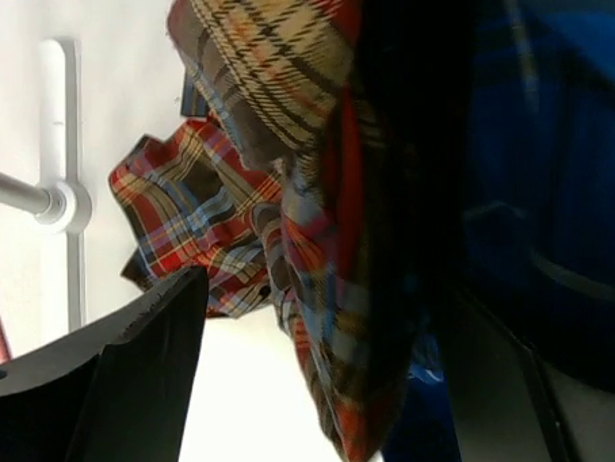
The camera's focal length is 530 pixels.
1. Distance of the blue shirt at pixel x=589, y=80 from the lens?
90 millimetres
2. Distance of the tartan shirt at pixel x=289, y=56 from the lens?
95 millimetres
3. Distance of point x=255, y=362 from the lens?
489 millimetres
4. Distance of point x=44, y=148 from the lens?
552 millimetres
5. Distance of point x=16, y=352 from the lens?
527 millimetres
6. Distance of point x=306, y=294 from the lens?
139 millimetres
